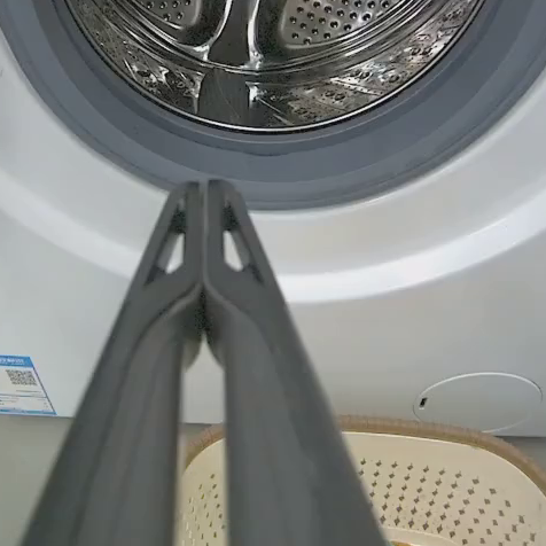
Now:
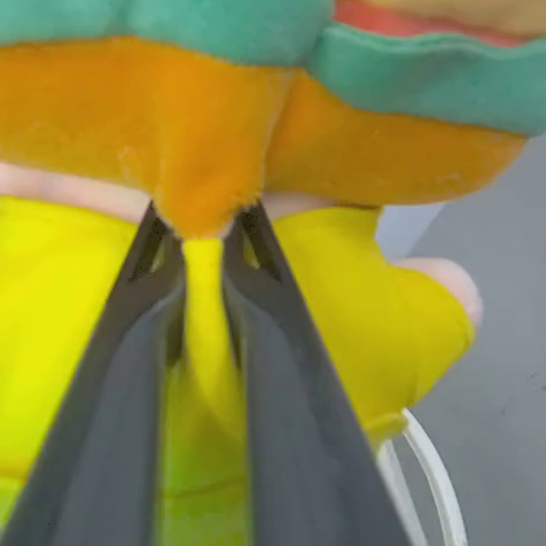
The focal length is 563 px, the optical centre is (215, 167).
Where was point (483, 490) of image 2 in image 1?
out of view
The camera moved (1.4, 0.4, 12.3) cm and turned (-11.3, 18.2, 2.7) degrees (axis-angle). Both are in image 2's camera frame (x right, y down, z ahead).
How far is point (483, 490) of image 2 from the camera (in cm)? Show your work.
Match in image 1: out of view, so can't triangulate
Estimated depth ≈ 47.1 cm
